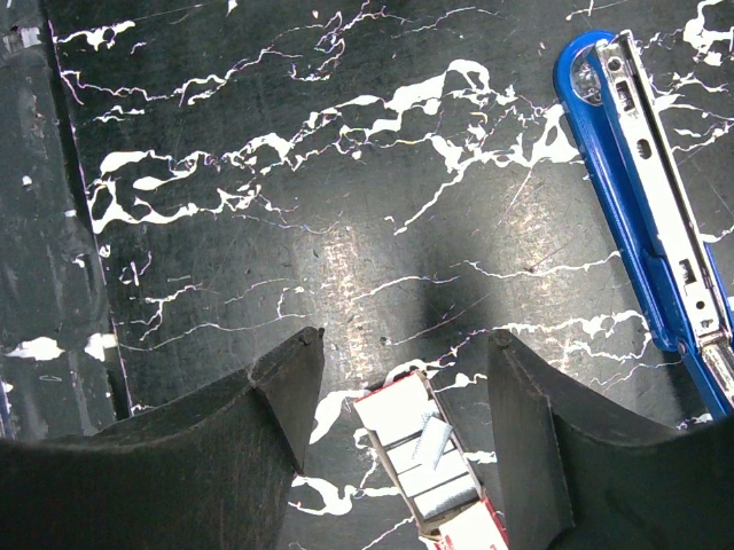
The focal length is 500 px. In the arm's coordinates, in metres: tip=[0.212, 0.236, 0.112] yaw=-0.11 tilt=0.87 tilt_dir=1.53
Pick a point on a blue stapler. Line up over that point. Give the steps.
Blue stapler: pixel (600, 75)
Spot straight below the gripper: (425, 313)
Error right in the image ≈ 0.077 m
Error up in the image ≈ 0.103 m
Image right, in the arm's axes = (cos(yaw), sin(yaw)) = (cos(-0.11), sin(-0.11)) = (0.994, -0.110)
Image up, in the arm's axes = (-sin(yaw), cos(yaw)) = (0.110, 0.994)
Move = error right · image right + error up · image up = 0.077 · (0.994, -0.110) + 0.103 · (0.110, 0.994) = (0.088, 0.094) m
Goal = tip + move = (0.212, 0.236) + (0.088, 0.094) = (0.300, 0.330) m
Length of the move = √(0.088² + 0.094²) = 0.129 m
Lined up already (within 0.02 m)? 0.129 ≥ 0.02, so no
